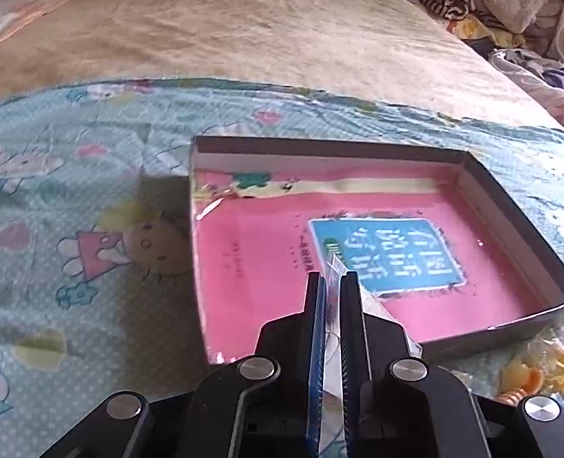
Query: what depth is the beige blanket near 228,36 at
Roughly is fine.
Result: Estimated at 681 mm.
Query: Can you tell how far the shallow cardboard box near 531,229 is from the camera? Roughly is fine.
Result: Close to 354 mm.
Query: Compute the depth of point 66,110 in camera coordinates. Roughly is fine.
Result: 423 mm or so.
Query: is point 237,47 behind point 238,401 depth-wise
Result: Yes.
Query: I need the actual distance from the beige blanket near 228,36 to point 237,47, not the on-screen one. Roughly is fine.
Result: Estimated: 56 mm.
